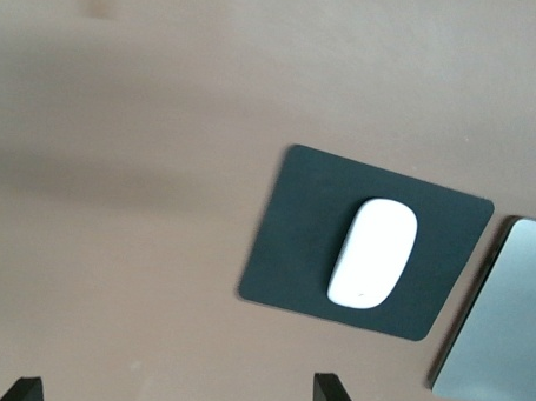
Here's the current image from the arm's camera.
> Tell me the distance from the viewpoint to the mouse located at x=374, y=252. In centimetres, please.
about 41.3cm
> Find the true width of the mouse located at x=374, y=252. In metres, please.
about 0.062m
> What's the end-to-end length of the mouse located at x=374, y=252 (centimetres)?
about 10.9cm
